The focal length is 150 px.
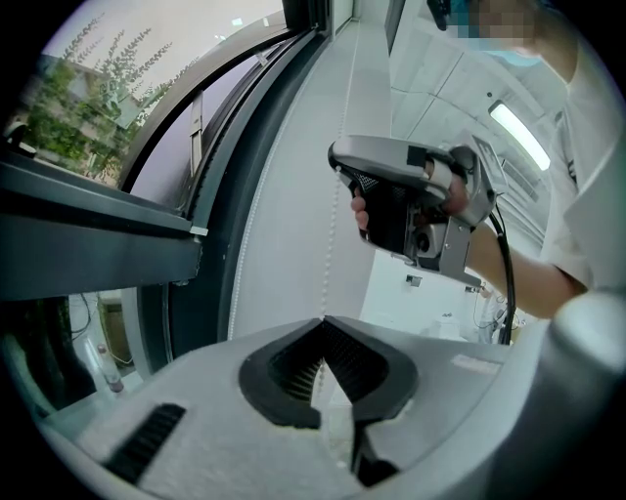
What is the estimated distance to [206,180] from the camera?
17.8 centimetres

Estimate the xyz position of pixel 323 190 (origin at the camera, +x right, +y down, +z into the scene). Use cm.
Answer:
(1.2, -10.3, 24.7)

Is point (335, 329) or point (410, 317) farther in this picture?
point (410, 317)

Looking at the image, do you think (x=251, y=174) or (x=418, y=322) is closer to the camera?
(x=251, y=174)

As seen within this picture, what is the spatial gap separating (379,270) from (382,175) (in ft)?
6.017

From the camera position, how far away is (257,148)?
0.218 meters

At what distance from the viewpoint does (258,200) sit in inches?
9.95

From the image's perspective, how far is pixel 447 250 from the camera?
9.6cm

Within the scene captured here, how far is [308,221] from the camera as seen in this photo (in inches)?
9.69

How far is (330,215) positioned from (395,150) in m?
0.156

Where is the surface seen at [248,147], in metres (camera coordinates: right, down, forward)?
(-0.120, -0.180, 0.218)

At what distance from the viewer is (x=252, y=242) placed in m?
0.250

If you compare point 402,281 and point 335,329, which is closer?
point 335,329

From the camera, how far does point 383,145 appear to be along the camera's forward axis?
9.5 cm

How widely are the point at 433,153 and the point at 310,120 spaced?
28.4 cm

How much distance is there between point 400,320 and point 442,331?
734mm

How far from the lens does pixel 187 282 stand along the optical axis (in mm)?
200

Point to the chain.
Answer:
[328, 263]
